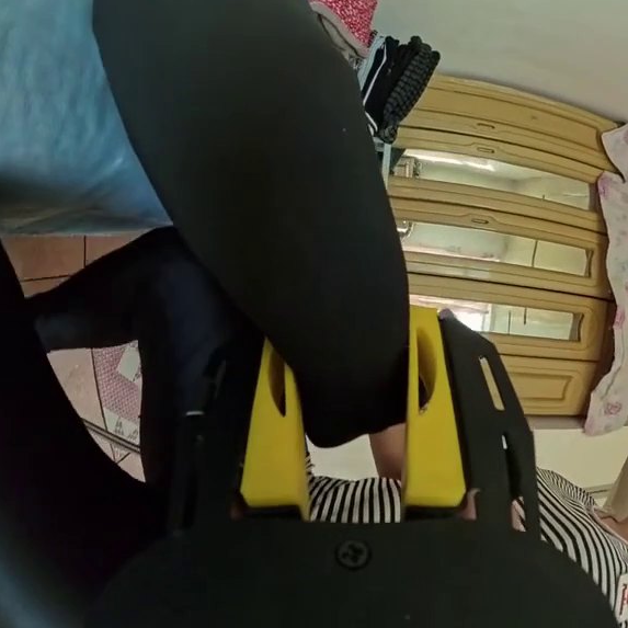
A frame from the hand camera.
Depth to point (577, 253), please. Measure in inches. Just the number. 60.6
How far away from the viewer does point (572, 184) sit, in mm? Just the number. 1456
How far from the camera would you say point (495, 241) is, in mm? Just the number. 1686
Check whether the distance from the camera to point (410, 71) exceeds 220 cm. no
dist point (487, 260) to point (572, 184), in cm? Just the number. 84.4
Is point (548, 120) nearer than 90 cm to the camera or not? no
